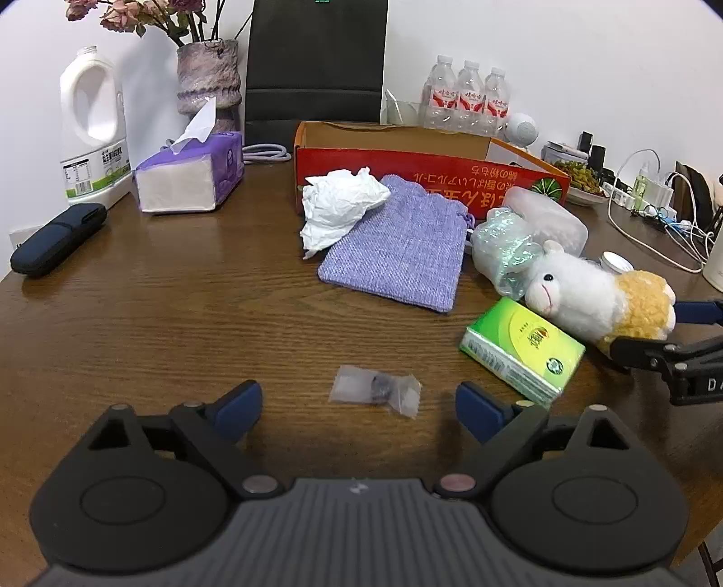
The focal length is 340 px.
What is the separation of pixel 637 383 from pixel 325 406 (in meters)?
0.21

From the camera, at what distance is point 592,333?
7.23 inches

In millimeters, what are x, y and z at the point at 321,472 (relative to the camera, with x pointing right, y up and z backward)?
(-17, -72, -131)

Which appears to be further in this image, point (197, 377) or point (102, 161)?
point (102, 161)

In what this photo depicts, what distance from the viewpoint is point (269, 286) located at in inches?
9.23

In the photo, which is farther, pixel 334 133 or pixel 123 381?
pixel 334 133

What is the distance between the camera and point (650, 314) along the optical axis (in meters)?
0.16

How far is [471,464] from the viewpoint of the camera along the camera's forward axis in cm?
6.7

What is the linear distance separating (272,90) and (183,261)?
0.44 m

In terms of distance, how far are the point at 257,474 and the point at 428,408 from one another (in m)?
0.12

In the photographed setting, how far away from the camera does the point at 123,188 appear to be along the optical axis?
38.1 cm

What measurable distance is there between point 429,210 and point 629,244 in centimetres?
36.9

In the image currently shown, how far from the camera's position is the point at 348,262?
0.24 metres

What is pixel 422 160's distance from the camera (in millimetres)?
314

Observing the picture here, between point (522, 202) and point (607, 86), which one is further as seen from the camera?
point (607, 86)

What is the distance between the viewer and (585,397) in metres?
0.17

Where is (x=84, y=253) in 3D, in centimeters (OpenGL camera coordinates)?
(-28.7, 5.1, -26.2)

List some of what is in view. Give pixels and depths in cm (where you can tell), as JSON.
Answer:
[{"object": "red cardboard box", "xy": [420, 174], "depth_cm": 32.4}, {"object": "purple knitted pouch", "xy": [402, 244], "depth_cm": 25.2}, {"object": "small clear plastic packet", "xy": [376, 393]}, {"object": "crushed clear plastic bottle", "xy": [502, 251]}, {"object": "crumpled white tissue", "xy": [339, 206], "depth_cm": 24.0}, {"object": "wooden worktop", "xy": [158, 307], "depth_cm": 20.8}]
